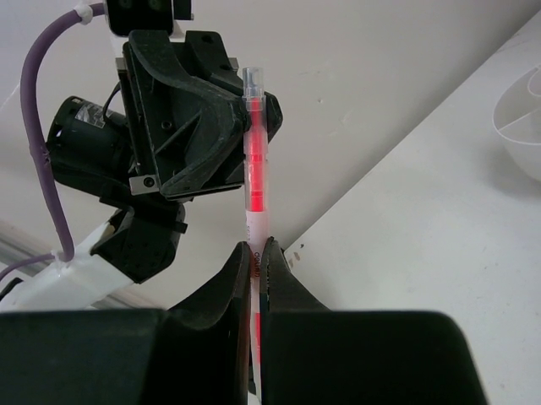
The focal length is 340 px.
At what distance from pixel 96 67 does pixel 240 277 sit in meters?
0.569

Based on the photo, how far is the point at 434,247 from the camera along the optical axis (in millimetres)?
462

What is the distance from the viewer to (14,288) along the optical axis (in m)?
0.358

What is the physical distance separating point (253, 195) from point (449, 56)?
68.2 cm

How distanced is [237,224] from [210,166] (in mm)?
548

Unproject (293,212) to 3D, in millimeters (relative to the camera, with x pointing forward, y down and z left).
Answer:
(719, 16, -46)

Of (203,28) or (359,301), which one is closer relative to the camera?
(359,301)

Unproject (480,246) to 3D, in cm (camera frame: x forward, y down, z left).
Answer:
(41.3, 5.3, -26.1)

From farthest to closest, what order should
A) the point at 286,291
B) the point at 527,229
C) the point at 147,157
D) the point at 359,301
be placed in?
the point at 359,301 > the point at 527,229 > the point at 147,157 > the point at 286,291

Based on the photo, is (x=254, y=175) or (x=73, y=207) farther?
(x=73, y=207)

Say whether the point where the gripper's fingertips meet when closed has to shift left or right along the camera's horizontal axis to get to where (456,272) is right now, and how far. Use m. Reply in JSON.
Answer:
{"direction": "right", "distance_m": 0.237}

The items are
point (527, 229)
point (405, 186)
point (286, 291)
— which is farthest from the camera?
point (405, 186)

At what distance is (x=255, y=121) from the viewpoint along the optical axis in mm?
127

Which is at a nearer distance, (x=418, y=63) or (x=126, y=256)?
(x=126, y=256)

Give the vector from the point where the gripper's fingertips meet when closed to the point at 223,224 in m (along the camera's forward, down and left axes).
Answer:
(0.548, 0.021, 0.096)

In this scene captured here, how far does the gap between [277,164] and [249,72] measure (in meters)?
0.544

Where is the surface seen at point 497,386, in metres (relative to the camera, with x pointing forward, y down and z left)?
(0.317, 0.174, -0.216)

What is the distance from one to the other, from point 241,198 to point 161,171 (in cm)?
49.6

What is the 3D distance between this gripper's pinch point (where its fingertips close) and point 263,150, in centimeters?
4.4

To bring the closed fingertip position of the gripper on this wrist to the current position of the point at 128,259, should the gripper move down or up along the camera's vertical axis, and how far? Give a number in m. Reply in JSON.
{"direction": "down", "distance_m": 0.031}

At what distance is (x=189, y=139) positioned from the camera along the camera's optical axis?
0.573 ft

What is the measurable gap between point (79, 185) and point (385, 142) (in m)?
0.587

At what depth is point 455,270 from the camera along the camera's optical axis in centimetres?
41.9

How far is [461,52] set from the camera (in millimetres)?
643

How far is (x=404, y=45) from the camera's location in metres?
0.618

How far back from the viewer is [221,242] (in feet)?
2.347

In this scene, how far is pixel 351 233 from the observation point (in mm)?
605
